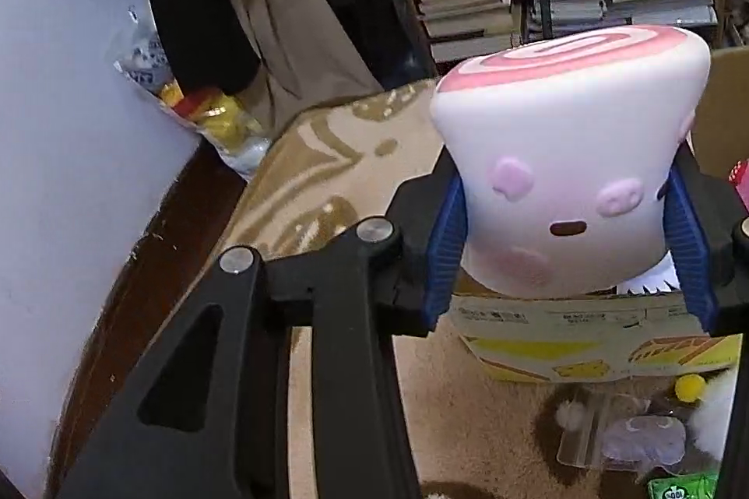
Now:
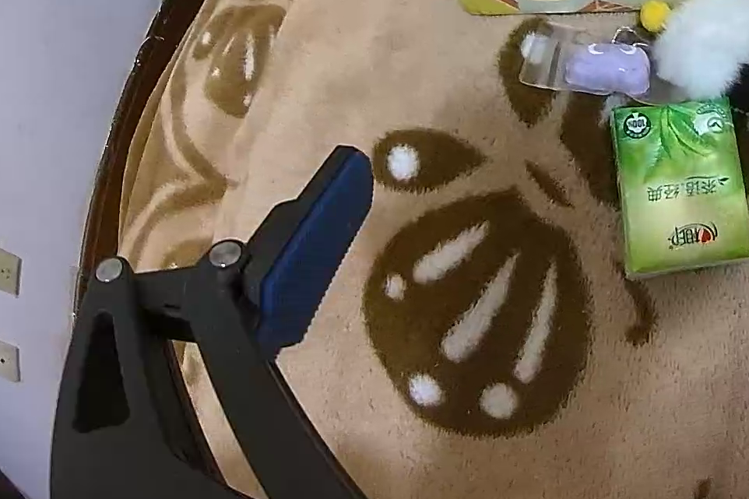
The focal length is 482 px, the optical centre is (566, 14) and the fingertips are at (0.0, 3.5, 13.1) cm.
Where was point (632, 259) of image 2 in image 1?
out of view
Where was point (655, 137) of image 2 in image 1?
out of view
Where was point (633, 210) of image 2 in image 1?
out of view
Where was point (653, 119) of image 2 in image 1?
[690, 490]
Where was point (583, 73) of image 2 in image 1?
[619, 451]
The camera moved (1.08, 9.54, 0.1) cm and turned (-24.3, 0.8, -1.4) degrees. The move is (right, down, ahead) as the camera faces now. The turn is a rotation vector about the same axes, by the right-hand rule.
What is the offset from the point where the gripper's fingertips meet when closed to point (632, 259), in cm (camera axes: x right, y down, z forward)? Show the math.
Same point in image 1: out of view, so can't triangulate
Estimated depth ≈ 17.1 cm
Right of the camera ≈ 2.6 cm
Down from the camera ≈ 9.6 cm
From the fingertips = (right, down, depth) - fingertips = (2.6, 9.6, 17.1) - (0.0, 3.5, 13.1) = (2.6, 6.1, 4.0) cm
Between the fingers? no
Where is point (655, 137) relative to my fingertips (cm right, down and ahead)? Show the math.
Same point in image 1: out of view, so can't triangulate
Estimated depth ≈ 19.7 cm
Right of the camera ≈ 3.8 cm
Down from the camera ≈ 5.2 cm
From the fingertips = (right, down, depth) - fingertips = (3.8, 5.2, 19.7) - (0.0, 3.5, 13.1) = (3.8, 1.7, 6.6) cm
Between the fingers? no
